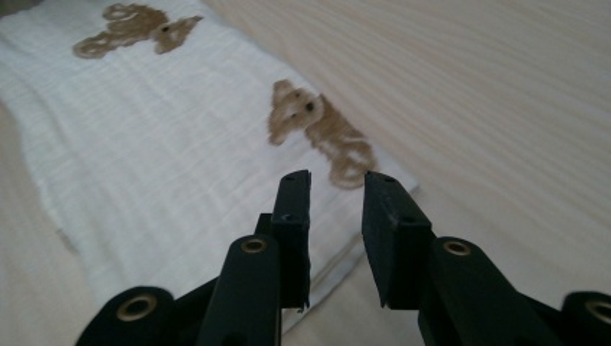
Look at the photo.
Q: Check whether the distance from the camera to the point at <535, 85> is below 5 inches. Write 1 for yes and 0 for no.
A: 0
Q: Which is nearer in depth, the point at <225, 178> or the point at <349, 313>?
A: The point at <349, 313>.
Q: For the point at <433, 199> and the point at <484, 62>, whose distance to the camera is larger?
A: The point at <484, 62>.
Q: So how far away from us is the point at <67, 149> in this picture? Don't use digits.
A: Seven inches.
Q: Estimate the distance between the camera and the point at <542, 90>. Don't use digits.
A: Eight inches.
